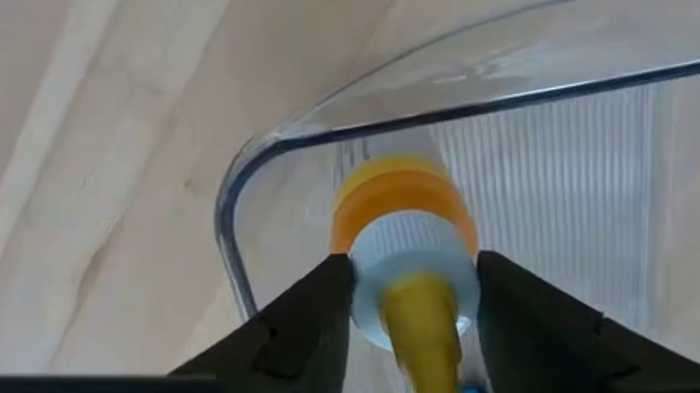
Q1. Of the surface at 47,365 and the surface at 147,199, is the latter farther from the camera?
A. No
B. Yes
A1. A.

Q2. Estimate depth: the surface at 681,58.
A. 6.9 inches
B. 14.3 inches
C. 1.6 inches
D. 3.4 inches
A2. A.

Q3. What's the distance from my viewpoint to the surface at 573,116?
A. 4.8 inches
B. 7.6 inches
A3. B.

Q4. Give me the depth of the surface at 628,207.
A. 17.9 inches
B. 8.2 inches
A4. B.

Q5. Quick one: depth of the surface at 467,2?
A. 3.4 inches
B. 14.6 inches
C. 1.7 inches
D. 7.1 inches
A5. D.

